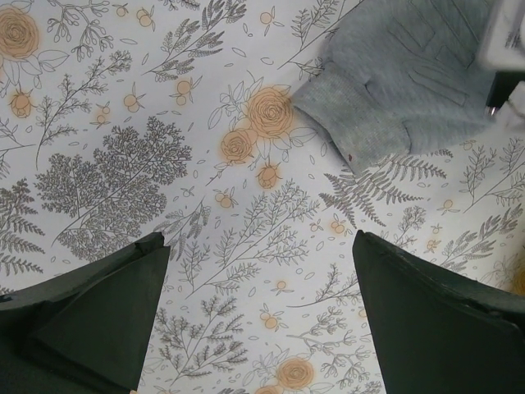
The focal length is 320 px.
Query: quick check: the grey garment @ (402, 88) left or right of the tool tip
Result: right
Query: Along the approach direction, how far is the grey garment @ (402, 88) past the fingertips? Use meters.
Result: 0.153 meters
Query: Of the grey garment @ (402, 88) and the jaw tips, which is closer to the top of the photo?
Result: the grey garment @ (402, 88)
